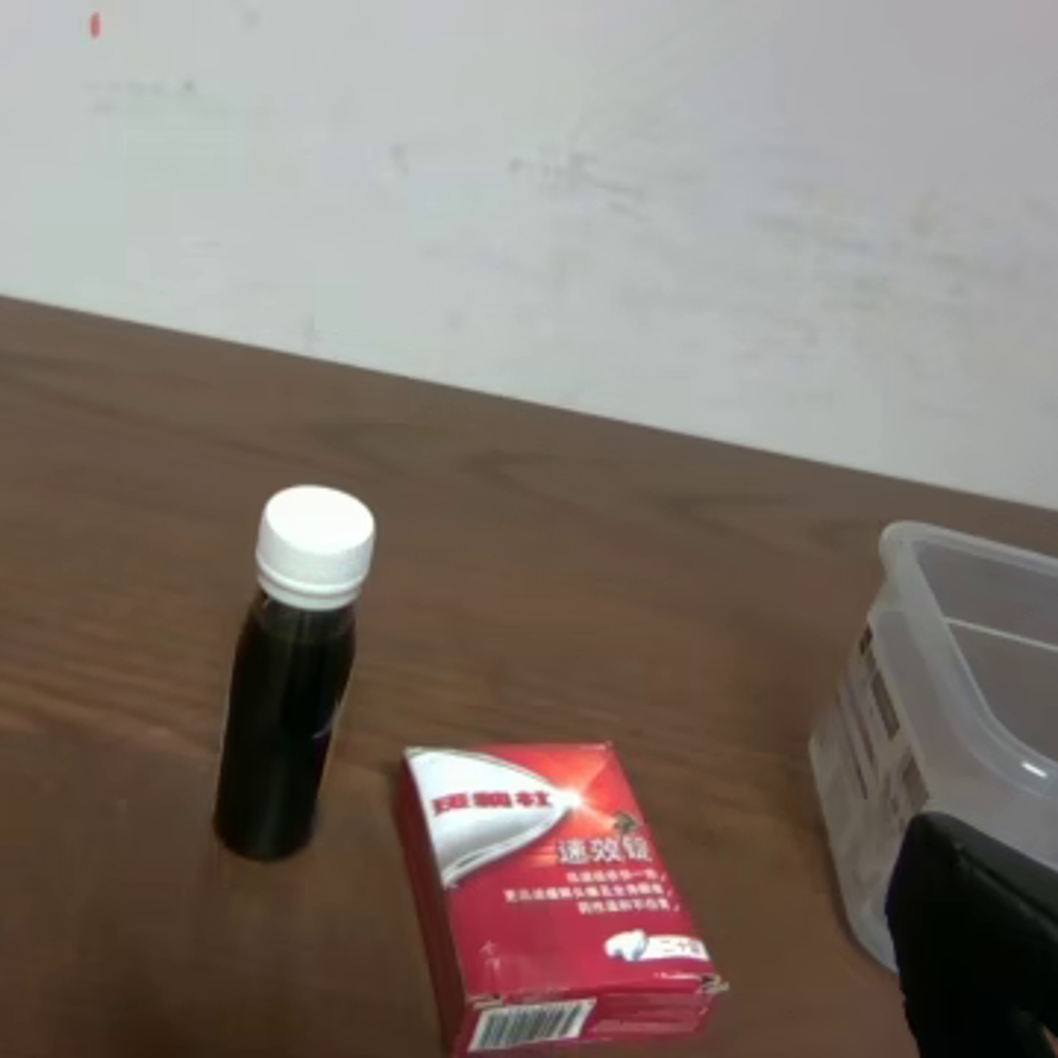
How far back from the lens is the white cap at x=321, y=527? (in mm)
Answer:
About 239 millimeters
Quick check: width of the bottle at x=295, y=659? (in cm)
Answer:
About 2.9 centimeters
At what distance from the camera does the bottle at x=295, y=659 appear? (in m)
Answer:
About 0.250 meters
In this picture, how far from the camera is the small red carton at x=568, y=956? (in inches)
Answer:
About 9.6 inches
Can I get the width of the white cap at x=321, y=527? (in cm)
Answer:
About 2.8 centimeters
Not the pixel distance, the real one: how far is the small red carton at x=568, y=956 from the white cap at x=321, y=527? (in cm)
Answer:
About 12.7 centimeters
